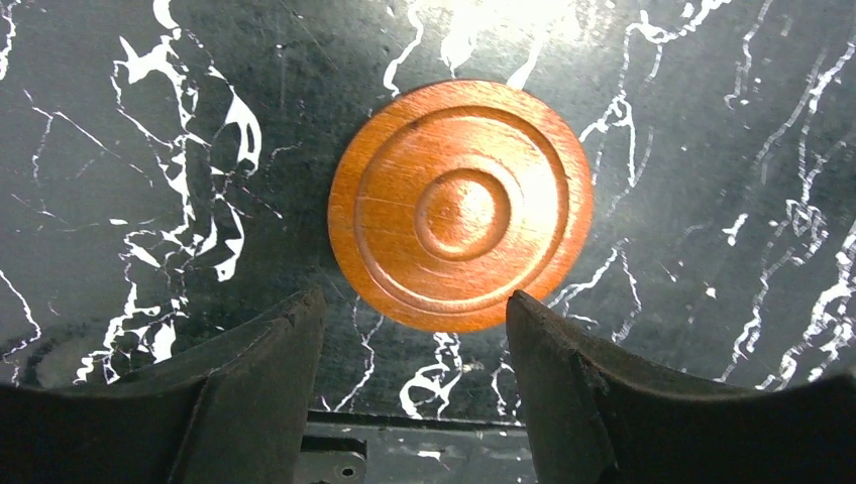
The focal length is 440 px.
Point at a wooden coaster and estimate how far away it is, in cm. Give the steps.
Location: (458, 211)
Edges: (329, 206), (592, 206)
Size in the image = 592 - 329 = 263 px
Real size: about 10.8 cm
Depth = focal length * real size / size in the image = 440 * 10.8 / 263 = 18.1 cm
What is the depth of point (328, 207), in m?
0.182
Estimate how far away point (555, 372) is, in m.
0.097
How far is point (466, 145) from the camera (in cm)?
17.0
